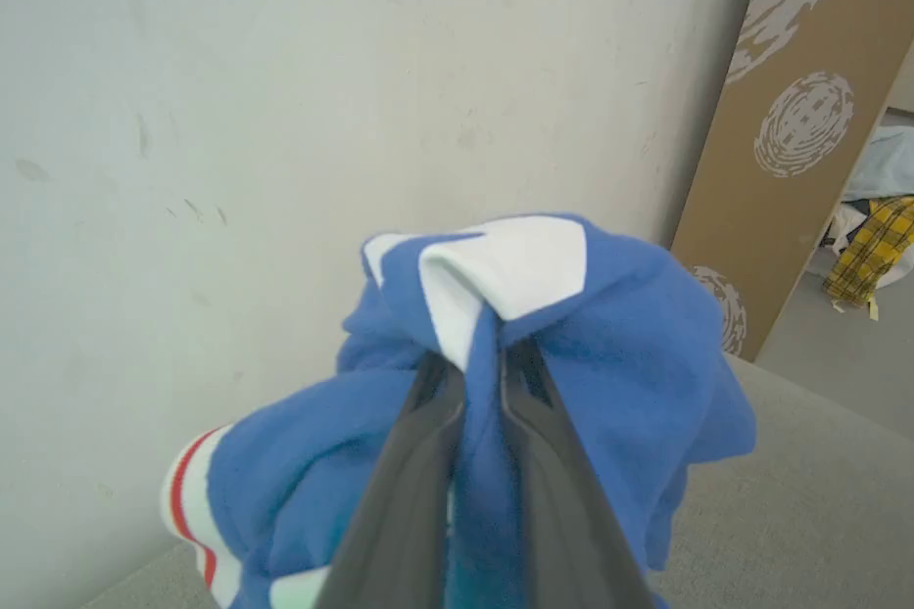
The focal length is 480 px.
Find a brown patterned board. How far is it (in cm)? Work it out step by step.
Location: (806, 123)
Opposite edges: (725, 87), (862, 147)
Size in the image = √((862 − 725)² + (147 − 87)²) = 150 px
Actual size ≈ 24.2 cm
Depth = focal length × actual size / size in the image = 480 × 24.2 / 150 = 77.4 cm
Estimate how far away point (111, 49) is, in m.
0.261
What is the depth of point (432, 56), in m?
0.421
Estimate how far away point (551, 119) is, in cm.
58.8
